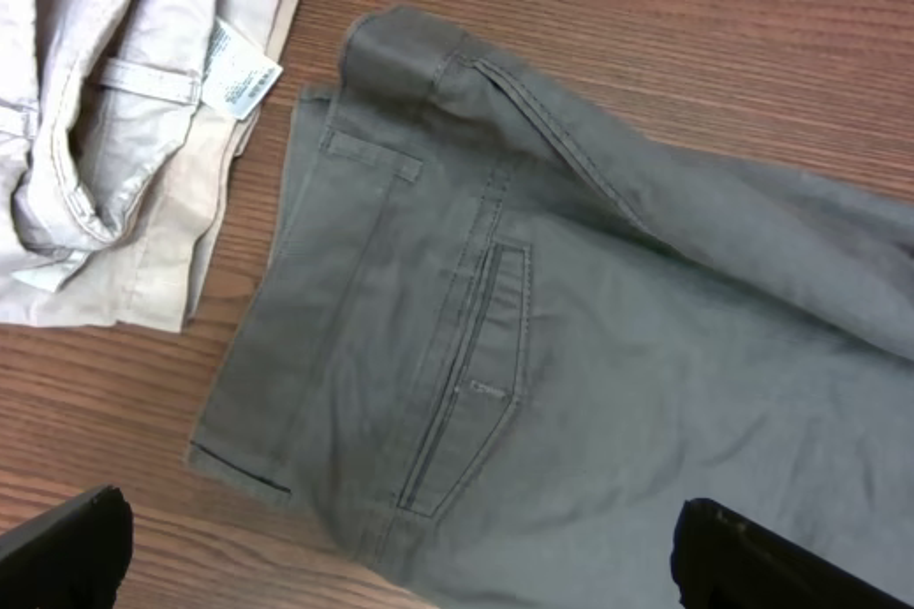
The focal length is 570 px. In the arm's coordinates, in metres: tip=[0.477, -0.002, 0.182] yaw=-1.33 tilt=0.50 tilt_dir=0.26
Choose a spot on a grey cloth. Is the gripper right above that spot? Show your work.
Grey cloth: pixel (592, 324)
Where the gripper would land: (406, 404)
Gap right in the picture ≈ 0.090 m
Gap up in the picture ≈ 0.040 m
Picture right, in the arm's axes = (cos(yaw), sin(yaw)) = (cos(-1.33), sin(-1.33)) = (0.238, -0.971)
Picture up, in the arm's axes = (-sin(yaw), cos(yaw)) = (0.971, 0.238)
Move = gap right × picture right + gap up × picture up = 0.090 × (0.238, -0.971) + 0.040 × (0.971, 0.238) = (0.060, -0.078) m
Goal = tip + move = (0.477, -0.002) + (0.060, -0.078) = (0.537, -0.080) m
Length of the move = √(0.060² + (-0.078)²) = 0.098 m
Lined up (within 0.02 m)? 0.098 ≥ 0.02, so no
